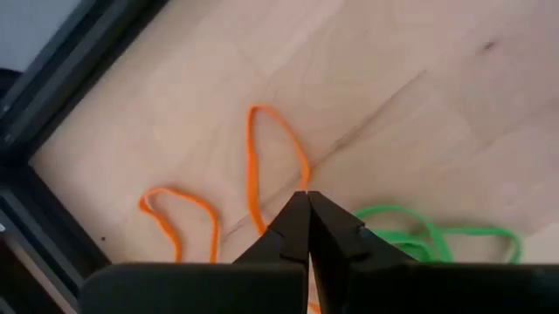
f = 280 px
less depth (point (26,134) vs point (367,130)): point (367,130)
true distance point (22,16) to point (26,134) (millimetres): 65
point (67,183) observed depth (millimetres): 170
point (213,67) range from camera (millimetres): 145
